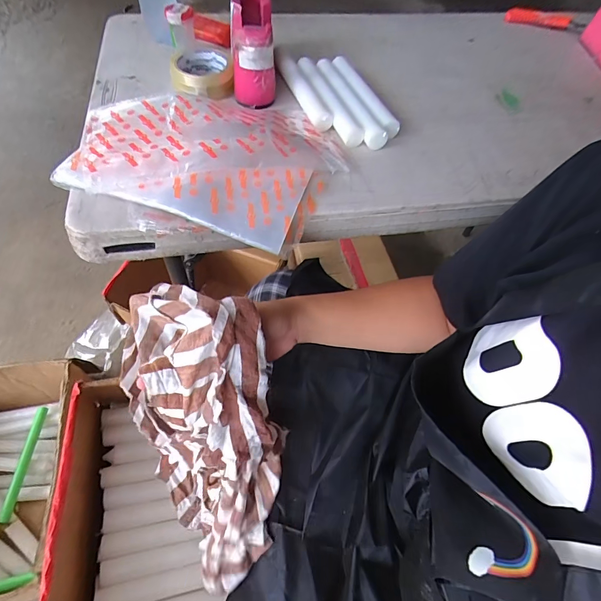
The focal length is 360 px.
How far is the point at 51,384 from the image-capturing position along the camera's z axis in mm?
898

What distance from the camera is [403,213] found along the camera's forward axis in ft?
1.53

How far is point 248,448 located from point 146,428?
4.50 inches

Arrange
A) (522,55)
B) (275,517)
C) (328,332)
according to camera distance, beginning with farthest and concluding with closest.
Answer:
(522,55), (275,517), (328,332)

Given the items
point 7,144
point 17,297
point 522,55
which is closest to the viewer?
point 522,55

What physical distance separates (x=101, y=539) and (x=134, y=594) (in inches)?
3.20

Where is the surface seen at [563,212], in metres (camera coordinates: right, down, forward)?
(0.168, -0.056, 0.232)

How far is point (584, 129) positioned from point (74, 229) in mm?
790

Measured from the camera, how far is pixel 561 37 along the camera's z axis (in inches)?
31.74

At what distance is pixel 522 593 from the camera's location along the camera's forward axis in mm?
205

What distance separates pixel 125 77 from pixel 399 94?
0.45 metres

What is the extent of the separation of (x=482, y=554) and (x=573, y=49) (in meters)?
1.00

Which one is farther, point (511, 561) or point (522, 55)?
point (522, 55)

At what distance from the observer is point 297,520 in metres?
0.46

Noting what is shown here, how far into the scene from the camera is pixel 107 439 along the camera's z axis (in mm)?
567

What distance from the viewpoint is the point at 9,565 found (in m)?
0.76

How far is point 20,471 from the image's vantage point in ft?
2.76

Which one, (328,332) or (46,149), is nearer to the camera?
(328,332)

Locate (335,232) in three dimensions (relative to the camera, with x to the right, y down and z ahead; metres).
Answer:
(0.045, -0.087, 0.464)

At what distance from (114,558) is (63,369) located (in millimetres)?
508

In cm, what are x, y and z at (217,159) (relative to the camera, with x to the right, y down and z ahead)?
(-9.7, -16.6, 42.8)

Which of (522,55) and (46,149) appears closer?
(522,55)

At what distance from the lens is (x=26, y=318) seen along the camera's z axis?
3.753 ft
